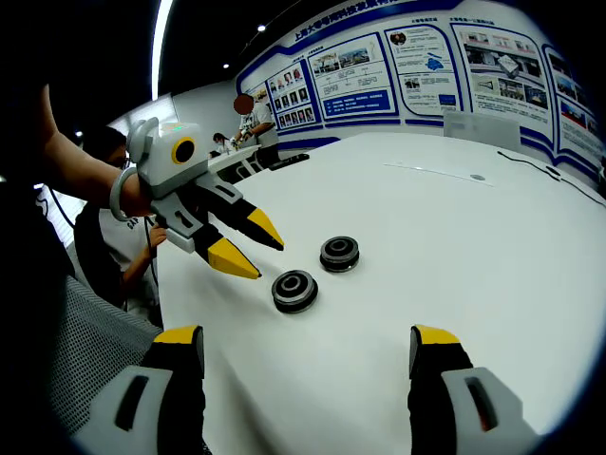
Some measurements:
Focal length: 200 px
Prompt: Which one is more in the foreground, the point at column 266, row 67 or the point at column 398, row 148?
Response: the point at column 398, row 148

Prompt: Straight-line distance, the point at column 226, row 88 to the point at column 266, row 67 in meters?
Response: about 1.53 meters

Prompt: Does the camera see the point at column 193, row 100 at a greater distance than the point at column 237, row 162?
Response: yep

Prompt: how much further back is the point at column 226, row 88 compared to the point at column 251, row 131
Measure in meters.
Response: about 1.65 meters

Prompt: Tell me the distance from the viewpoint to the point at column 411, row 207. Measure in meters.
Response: about 0.28 meters

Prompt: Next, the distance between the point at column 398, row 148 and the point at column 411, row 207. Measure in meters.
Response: about 0.46 meters

